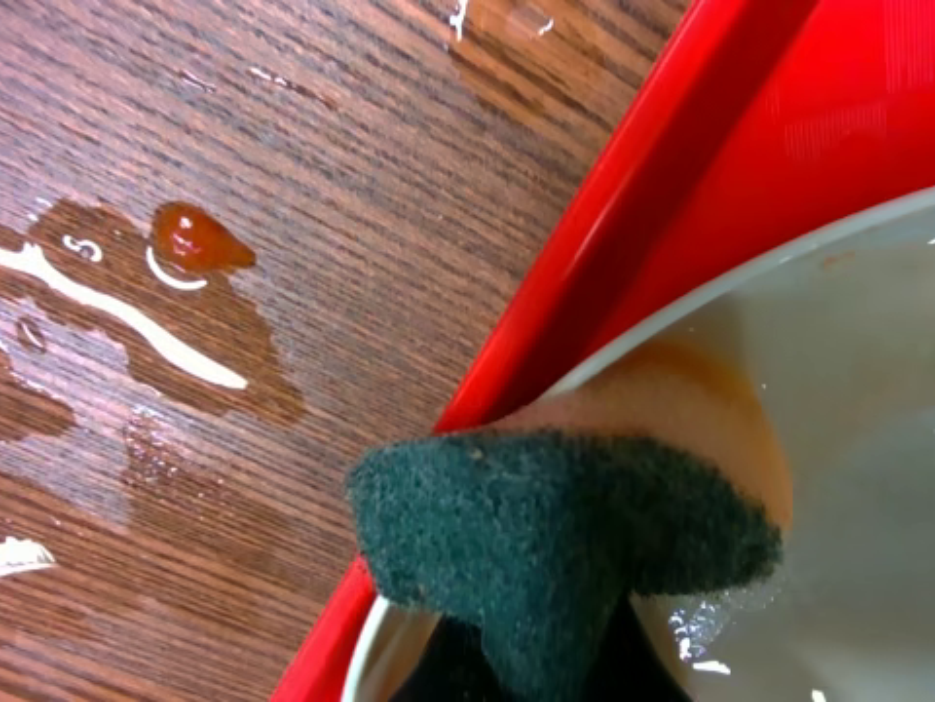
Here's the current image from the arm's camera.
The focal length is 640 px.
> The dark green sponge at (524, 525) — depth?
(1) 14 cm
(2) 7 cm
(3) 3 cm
2
